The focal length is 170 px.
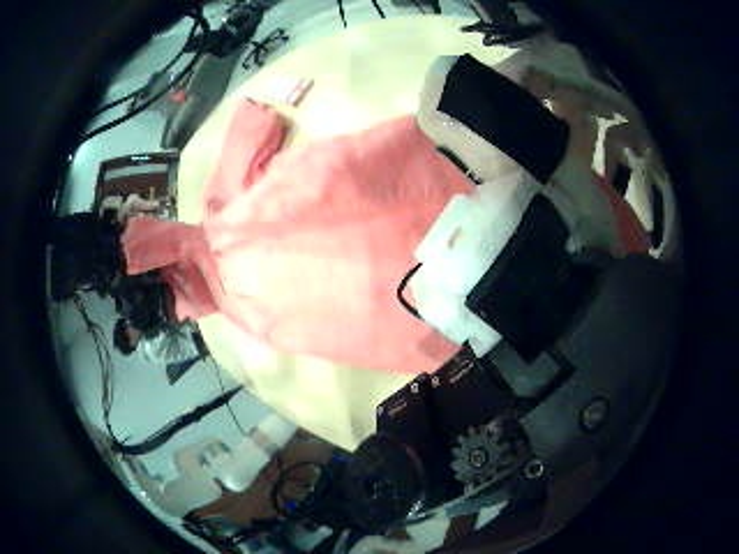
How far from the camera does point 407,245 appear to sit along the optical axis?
0.134m

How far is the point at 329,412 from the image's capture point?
0.252 meters

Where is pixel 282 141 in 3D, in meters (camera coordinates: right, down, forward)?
(-0.092, -0.148, 0.157)

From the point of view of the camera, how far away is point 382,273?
0.486ft

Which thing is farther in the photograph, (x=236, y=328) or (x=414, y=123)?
(x=236, y=328)

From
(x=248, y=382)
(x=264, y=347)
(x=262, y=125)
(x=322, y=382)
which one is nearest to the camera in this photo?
(x=262, y=125)

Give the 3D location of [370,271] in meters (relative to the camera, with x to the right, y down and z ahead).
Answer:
(0.006, -0.001, 0.152)

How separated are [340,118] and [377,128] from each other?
44 mm

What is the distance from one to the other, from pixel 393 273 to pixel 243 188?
0.207 m

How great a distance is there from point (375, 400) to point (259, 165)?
0.326 metres

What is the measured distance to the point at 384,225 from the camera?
13.7 centimetres

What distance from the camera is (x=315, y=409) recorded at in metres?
0.270

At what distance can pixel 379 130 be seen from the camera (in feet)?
0.377

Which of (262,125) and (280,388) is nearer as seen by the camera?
(262,125)

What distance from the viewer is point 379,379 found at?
0.184m

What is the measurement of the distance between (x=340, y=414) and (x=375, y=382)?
13.1 cm

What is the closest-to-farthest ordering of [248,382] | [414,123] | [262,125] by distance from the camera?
[414,123], [262,125], [248,382]

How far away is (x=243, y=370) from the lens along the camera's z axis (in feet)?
1.211

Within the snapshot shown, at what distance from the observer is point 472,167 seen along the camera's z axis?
0.332 ft

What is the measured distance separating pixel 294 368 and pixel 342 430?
0.166 metres

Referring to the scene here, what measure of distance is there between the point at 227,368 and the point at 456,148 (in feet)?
2.508

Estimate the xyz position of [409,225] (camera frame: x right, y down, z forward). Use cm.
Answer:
(3.6, -3.7, 12.9)

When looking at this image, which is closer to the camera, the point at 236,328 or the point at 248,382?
the point at 236,328
